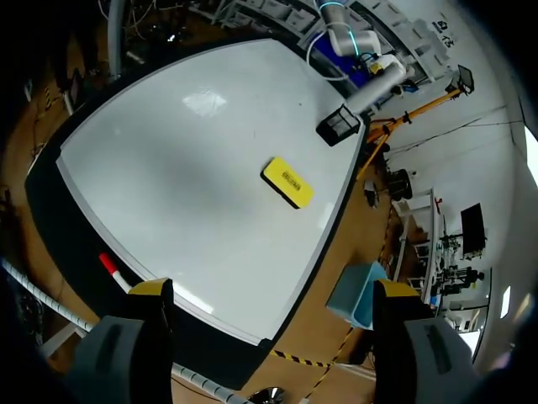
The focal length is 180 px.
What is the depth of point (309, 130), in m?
0.454
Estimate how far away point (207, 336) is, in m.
0.226
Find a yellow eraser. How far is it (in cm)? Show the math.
Position in the image: (279, 174)
Edges: (268, 164), (308, 203)
Size in the image = √((308 - 268)² + (203 - 164)²) = 56 px
Actual size ≈ 11.0 cm
Distance = focal length · actual size / size in the image = 180 · 11.0 / 56 = 35.4 cm
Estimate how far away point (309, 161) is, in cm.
42.2
